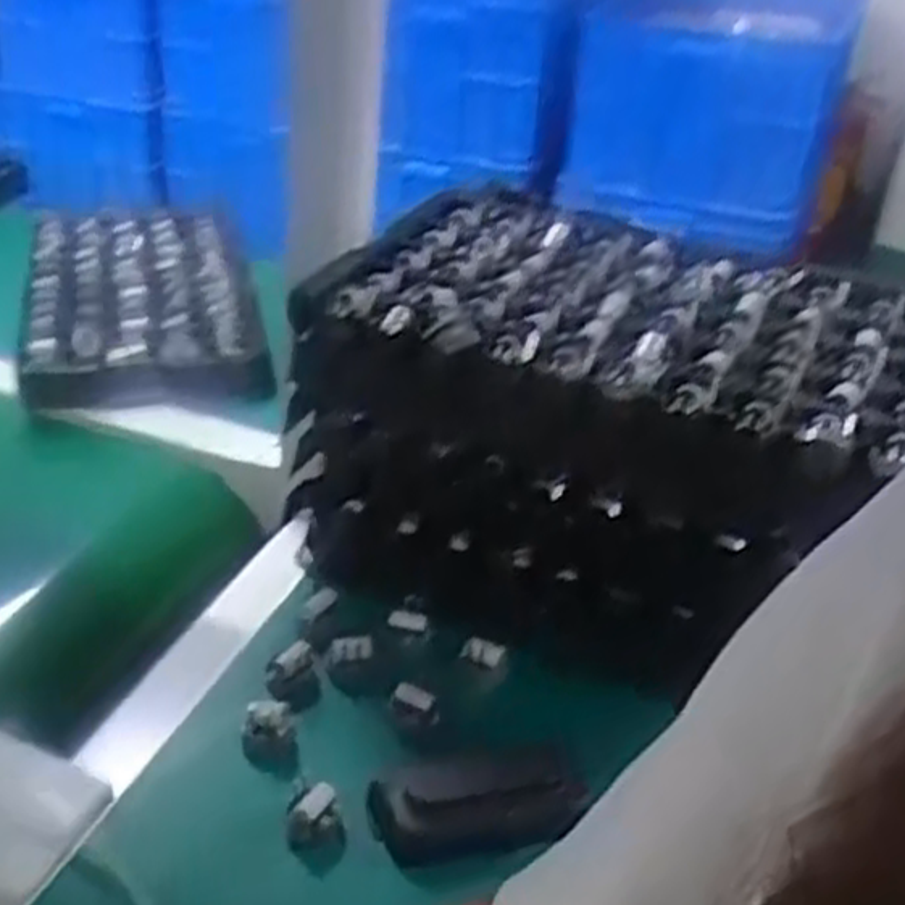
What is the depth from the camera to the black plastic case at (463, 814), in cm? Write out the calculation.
Edge pixels: (370, 820), (584, 783)
Real size parallel to the image plane ≈ 10.7 cm
Size in the image = √((584 - 370)² + (820 - 783)²) = 217 px
Focal length ≈ 1200 px
Depth = focal length · real size / size in the image = 1200 · 10.7 / 217 = 59.2 cm
